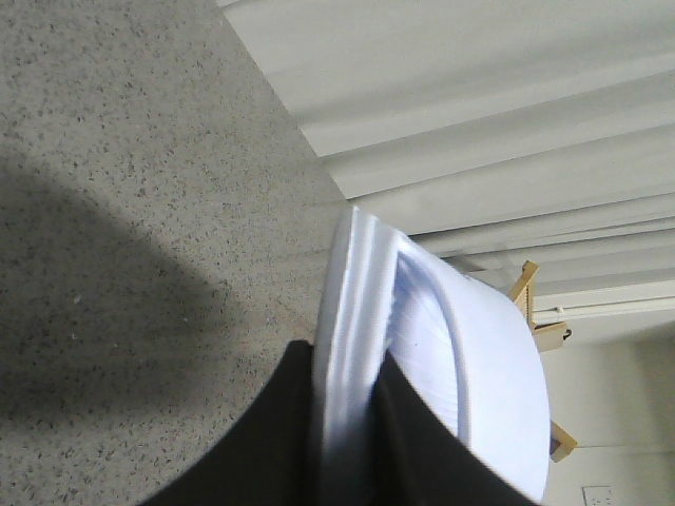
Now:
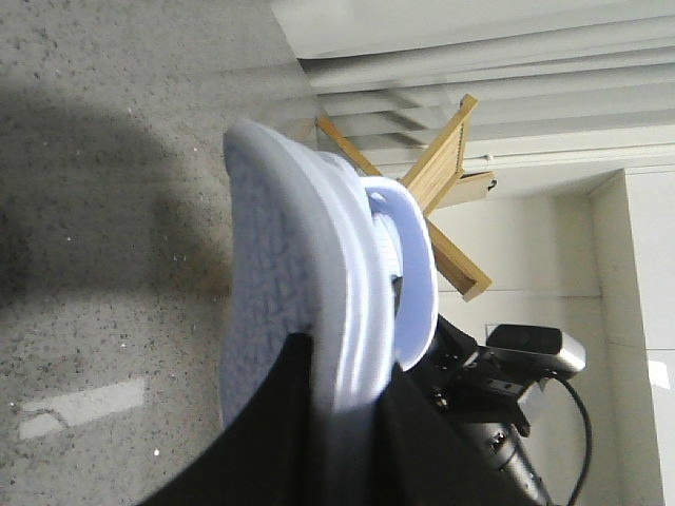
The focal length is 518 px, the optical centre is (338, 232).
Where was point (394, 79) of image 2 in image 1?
[457, 249]
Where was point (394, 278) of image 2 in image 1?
hidden
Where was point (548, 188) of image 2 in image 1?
[626, 335]
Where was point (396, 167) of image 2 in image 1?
hidden
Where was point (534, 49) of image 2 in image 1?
[583, 220]
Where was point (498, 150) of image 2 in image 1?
[567, 302]
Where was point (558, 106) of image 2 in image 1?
[617, 263]
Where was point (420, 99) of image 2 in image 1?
[484, 263]
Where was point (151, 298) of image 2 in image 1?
hidden
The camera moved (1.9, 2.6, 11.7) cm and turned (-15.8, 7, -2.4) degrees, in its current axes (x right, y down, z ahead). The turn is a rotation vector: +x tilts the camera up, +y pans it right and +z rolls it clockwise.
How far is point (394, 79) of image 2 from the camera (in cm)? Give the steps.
Match in image 1: (457, 249)
Lens distortion: small
Without the rotation = (457, 249) rotated by (15.8, -7, 2.4) degrees = (396, 108)
Disparity in y = 108 - 79 = 29 px
Pixels from centre = 108 - 232 = -124 px
Depth = (focal length * move down - pixels from centre * move ahead) / disparity = (518 * 2.6 - (-124) * 11.7) / 29 = (1346.8 - (-1450.8)) / 29 = 2797.6 / 29 = 96.5 cm
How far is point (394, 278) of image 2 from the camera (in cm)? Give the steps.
Match in image 1: hidden, so can't triangulate
Depth by eye ≈ 25.3 cm
